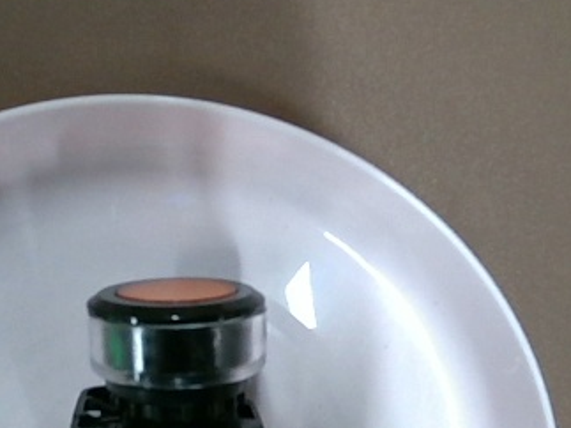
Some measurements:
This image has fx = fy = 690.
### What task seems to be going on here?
Unclear, possibly handling an object on a plate

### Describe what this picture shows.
A black push-button-like part with an orange top and a clear ring sits in front of a shiny white round plate or dish on a brown surface.

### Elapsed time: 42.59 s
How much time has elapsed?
42.59 s

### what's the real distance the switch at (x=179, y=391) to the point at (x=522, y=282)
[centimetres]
8.7 cm

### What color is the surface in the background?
Plain brown

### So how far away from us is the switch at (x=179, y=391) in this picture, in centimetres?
12.4 cm

